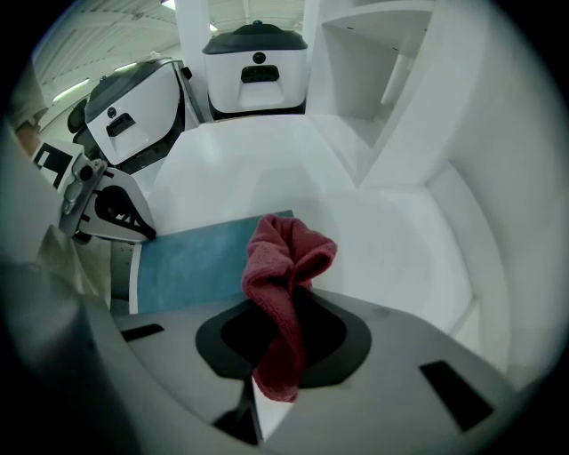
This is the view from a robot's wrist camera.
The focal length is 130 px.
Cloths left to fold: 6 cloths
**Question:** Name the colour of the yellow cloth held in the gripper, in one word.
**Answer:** Red

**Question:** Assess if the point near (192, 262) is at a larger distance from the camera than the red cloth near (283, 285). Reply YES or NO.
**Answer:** YES.

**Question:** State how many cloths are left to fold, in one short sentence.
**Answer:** There are 6 cloths left to fold.

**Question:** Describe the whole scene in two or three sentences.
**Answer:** A gripper holds a crumpled piece of fabric above a white surface with a flat blue-green rectangle on it. Two white machines with dark tops stand at the back, and a white shelf unit is on the right. Another grey and black gripper-like device is visible on the left.

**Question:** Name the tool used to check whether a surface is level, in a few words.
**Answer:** A spirit level

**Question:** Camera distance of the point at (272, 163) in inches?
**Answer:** 8.5

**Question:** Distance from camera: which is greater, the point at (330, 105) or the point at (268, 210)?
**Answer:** point at (330, 105)

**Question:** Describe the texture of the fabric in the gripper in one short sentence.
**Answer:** It looks soft and fuzzy, with bunched folds.

